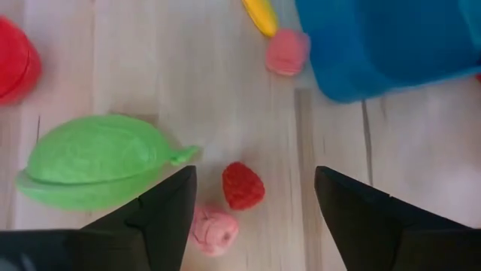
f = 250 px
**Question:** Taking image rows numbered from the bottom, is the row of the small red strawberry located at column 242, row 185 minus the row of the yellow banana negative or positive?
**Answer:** negative

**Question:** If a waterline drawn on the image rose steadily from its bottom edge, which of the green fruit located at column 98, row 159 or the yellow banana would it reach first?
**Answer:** the green fruit

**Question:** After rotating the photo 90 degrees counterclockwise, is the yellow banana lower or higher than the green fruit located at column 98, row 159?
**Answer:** higher

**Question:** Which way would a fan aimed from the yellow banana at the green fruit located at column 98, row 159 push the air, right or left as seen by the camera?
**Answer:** left

